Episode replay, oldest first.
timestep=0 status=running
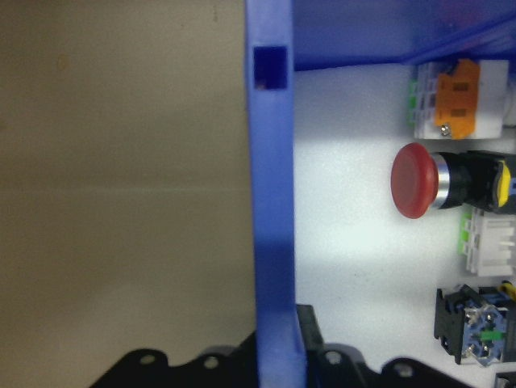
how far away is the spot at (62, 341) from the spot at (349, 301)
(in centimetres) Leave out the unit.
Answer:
20.3
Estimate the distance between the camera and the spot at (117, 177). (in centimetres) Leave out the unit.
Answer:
24.4
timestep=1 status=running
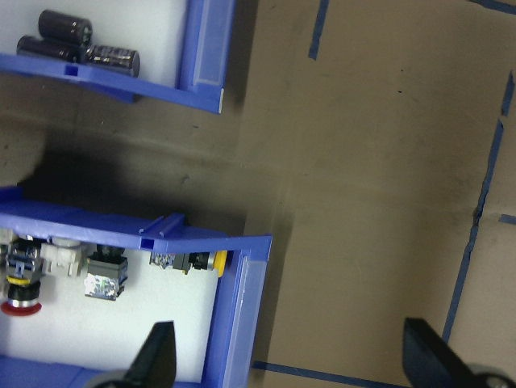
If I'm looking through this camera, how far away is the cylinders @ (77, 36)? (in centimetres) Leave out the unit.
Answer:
37.7
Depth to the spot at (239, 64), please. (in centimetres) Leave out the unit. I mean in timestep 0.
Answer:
23.2
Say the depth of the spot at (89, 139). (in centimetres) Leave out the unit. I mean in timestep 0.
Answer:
23.8
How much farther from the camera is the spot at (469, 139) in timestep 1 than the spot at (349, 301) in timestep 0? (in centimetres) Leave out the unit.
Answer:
20.3
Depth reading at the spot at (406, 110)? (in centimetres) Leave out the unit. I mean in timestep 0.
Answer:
21.6
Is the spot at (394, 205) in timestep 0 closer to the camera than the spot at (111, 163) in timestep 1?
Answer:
yes
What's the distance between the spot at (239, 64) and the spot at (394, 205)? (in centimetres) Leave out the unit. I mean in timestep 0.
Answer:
12.9
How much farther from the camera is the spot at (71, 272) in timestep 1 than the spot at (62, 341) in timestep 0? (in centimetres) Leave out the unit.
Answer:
13.2
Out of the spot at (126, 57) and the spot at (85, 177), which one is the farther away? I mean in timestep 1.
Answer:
spot at (85, 177)
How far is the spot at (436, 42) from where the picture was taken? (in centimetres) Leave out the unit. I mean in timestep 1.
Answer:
43.1
